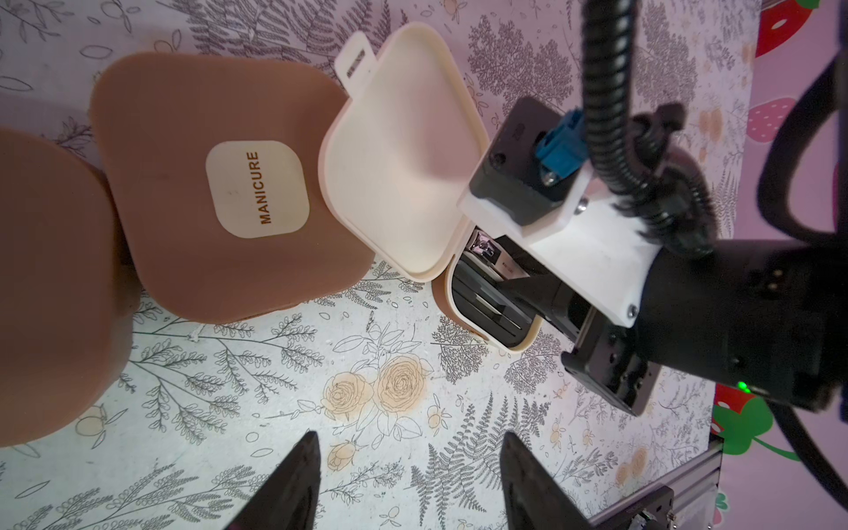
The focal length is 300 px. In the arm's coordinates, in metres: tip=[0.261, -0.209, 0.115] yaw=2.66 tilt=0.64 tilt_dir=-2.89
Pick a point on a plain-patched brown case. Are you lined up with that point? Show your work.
Plain-patched brown case: pixel (69, 282)
Where the gripper would land if it went straight down: (334, 353)
Offset right in the image ≈ -0.103 m
Offset up in the image ≈ 0.048 m
Image right, in the arm's axes = (cos(yaw), sin(yaw)) = (cos(2.66), sin(2.66)) = (-0.886, 0.463)
Image up, in the arm's axes = (-sin(yaw), cos(yaw)) = (-0.463, -0.886)
Move = offset right × image right + offset up × image up = -0.103 × (-0.886, 0.463) + 0.048 × (-0.463, -0.886) = (0.069, -0.090) m
Goal = tip + move = (0.261, -0.209) + (0.069, -0.090) = (0.330, -0.299) m
Distance to move = √(0.069² + (-0.090)²) = 0.113 m
Lined up (within 0.02 m)? 0.113 ≥ 0.02, so no
